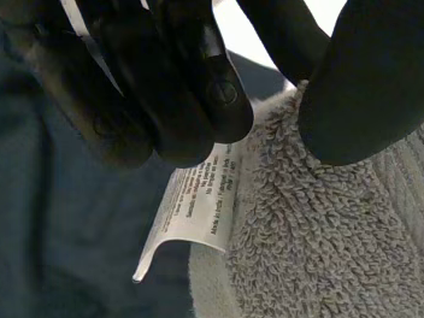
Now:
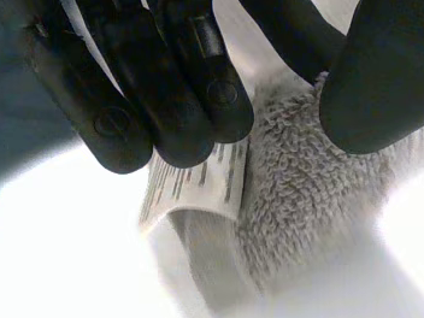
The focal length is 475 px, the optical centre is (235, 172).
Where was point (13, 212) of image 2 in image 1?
out of view
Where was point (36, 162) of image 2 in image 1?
out of view
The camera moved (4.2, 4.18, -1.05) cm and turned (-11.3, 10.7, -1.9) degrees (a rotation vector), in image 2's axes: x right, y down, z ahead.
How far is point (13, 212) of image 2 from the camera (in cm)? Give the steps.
Match in image 1: out of view, so can't triangulate
Depth by eye ≈ 27.6 cm
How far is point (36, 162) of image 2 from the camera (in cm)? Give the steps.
Match in image 1: out of view, so can't triangulate
Depth by eye ≈ 28.7 cm
